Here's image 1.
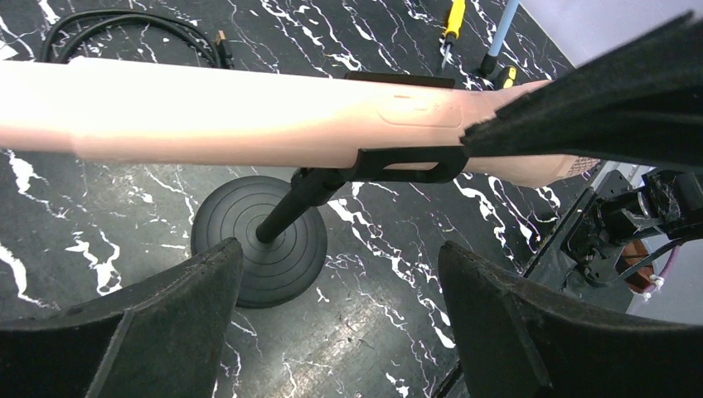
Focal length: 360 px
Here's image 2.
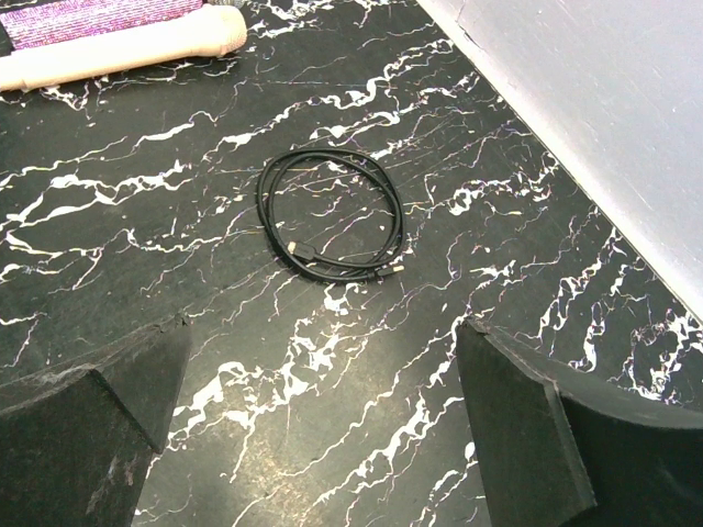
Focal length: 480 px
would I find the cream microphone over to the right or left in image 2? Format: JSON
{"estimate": "left"}
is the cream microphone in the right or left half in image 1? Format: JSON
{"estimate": "left"}
